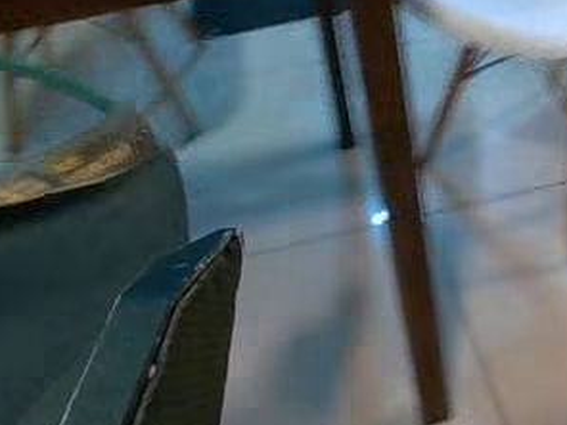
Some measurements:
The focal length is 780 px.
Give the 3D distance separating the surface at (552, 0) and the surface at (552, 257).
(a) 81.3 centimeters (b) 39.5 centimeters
(b)

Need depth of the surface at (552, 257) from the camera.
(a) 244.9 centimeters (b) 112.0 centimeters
(b)

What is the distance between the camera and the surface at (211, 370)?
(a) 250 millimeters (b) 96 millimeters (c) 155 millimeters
(b)

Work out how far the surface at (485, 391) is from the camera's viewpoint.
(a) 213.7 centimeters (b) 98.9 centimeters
(b)

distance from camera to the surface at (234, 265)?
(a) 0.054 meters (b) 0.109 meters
(b)

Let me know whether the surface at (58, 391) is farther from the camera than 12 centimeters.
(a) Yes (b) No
(b)

